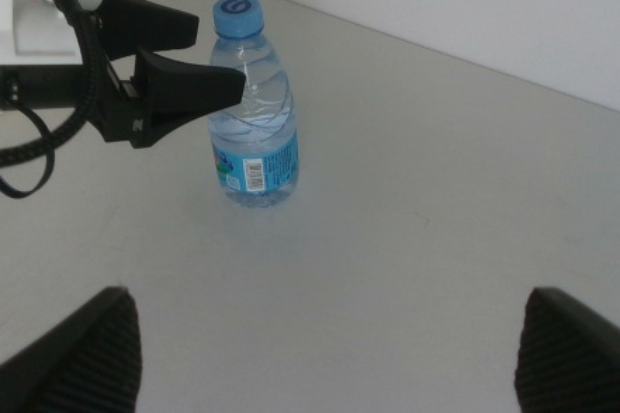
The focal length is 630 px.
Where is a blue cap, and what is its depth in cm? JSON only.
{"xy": [236, 10], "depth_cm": 39.6}
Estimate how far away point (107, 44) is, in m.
0.408
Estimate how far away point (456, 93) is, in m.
0.599
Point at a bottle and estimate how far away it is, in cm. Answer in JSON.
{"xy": [252, 127], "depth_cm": 43.9}
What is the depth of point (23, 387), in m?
0.081
